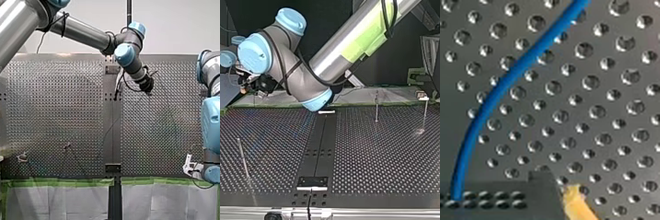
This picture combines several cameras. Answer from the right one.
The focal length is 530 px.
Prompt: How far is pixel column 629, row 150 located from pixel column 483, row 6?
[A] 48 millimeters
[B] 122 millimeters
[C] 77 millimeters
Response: B

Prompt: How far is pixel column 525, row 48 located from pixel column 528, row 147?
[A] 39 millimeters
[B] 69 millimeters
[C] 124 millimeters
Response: B

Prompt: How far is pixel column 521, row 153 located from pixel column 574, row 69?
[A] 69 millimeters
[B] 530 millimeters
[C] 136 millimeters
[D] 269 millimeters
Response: A

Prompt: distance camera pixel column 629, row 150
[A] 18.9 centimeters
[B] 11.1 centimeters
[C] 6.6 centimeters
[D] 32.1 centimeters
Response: D

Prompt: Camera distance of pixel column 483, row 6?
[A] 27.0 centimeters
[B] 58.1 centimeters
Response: A

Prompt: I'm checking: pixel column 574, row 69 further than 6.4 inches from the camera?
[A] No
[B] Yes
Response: B

